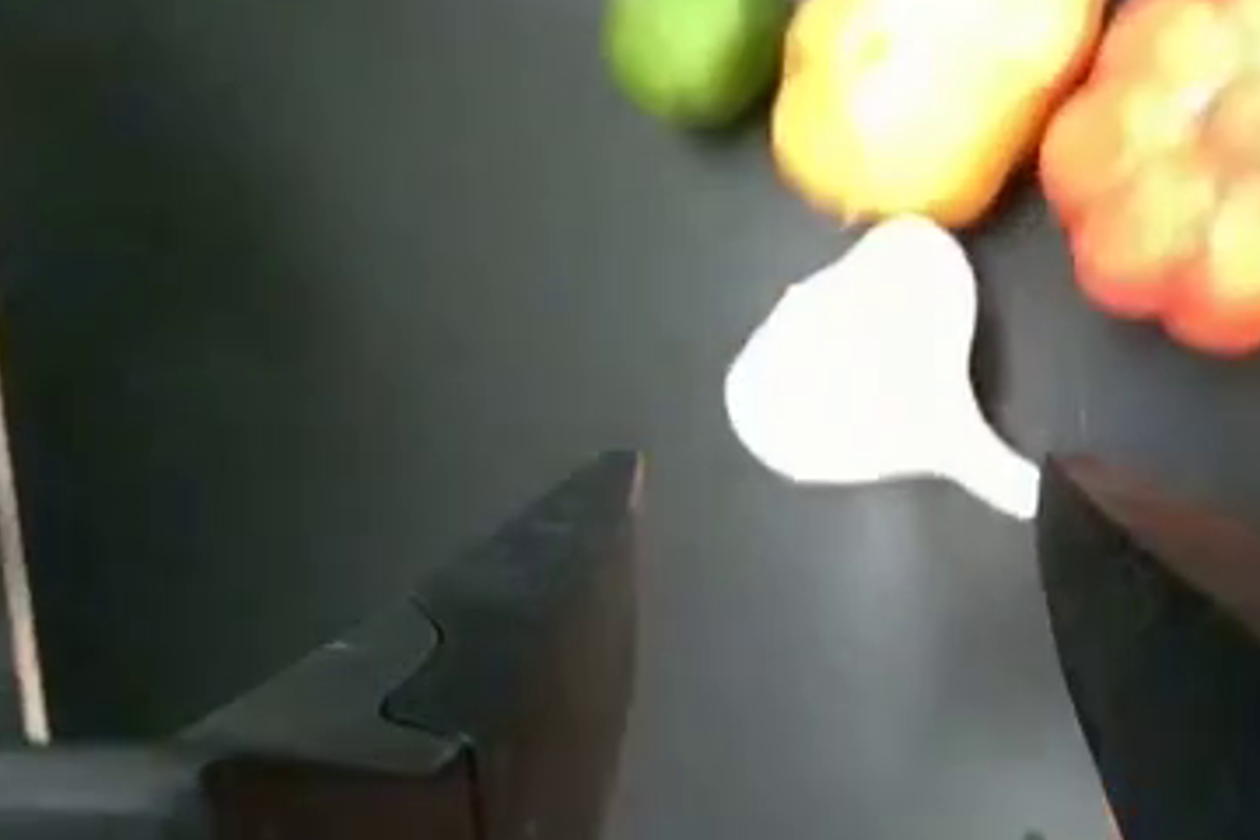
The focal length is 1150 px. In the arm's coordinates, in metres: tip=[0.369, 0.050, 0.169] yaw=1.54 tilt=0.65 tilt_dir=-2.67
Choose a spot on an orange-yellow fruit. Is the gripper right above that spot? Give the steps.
Orange-yellow fruit: at (943, 19)
Spot straight below the gripper: (1059, 544)
Offset right in the image ≈ -0.011 m
Offset up in the image ≈ 0.107 m
Image right, in the arm's axes = (cos(yaw), sin(yaw)) = (cos(1.54), sin(1.54)) = (0.031, 1.000)
Image up, in the arm's axes = (-sin(yaw), cos(yaw)) = (-1.000, 0.031)
Move = offset right · image right + offset up · image up = -0.011 · (0.031, 1.000) + 0.107 · (-1.000, 0.031) = (-0.107, -0.008) m
Target = tip + move = (0.369, 0.050) + (-0.107, -0.008) = (0.262, 0.042) m
Distance to move = √((-0.107)² + (-0.008)²) = 0.107 m
Lined up (within 0.02 m)? 0.107 ≥ 0.02, so no
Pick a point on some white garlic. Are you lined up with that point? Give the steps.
White garlic: at (869, 362)
Spot straight below the gripper: (1059, 544)
Offset right in the image ≈ -0.033 m
Offset up in the image ≈ 0.039 m
Image right, in the arm's axes = (cos(yaw), sin(yaw)) = (cos(1.54), sin(1.54)) = (0.031, 1.000)
Image up, in the arm's axes = (-sin(yaw), cos(yaw)) = (-1.000, 0.031)
Move = offset right · image right + offset up · image up = -0.033 · (0.031, 1.000) + 0.039 · (-1.000, 0.031) = (-0.040, -0.032) m
Target = tip + move = (0.369, 0.050) + (-0.040, -0.032) = (0.329, 0.018) m
Distance to move = √((-0.040)² + (-0.032)²) = 0.051 m
Lined up (within 0.02 m)? 0.051 ≥ 0.02, so no
